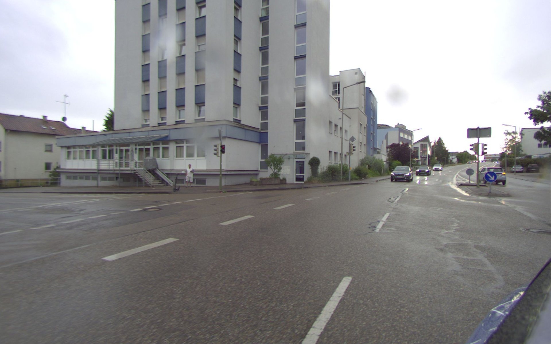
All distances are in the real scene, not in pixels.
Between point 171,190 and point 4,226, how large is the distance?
11.8m

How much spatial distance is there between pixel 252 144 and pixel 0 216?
18738 millimetres

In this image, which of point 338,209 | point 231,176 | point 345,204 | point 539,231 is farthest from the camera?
point 231,176

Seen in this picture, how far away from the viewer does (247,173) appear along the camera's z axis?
84.8ft

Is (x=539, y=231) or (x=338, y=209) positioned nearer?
(x=539, y=231)

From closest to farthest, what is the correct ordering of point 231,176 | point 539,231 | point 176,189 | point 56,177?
point 539,231 < point 176,189 < point 231,176 < point 56,177

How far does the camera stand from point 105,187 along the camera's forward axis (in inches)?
974

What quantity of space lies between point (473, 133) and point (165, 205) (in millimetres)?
21075

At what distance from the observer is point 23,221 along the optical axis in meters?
8.30

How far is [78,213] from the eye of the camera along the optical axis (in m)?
9.38

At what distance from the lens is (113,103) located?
29083 mm

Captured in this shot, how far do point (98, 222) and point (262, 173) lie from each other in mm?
19960

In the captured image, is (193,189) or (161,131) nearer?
(193,189)

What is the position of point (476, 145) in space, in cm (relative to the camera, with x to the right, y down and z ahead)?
(1442, -155, 2007)

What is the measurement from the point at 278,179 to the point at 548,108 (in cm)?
3269

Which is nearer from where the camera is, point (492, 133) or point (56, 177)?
point (492, 133)

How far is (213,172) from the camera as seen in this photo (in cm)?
2296

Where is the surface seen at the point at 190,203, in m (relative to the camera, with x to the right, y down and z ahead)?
(-3.15, 1.31, 11.04)

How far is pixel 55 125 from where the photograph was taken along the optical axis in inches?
1841

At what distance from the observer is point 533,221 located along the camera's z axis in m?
7.92

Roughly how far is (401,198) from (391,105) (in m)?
46.0

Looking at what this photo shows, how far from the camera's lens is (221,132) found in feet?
63.7

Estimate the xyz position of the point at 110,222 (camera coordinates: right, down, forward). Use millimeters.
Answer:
(-4279, 1380, 7581)
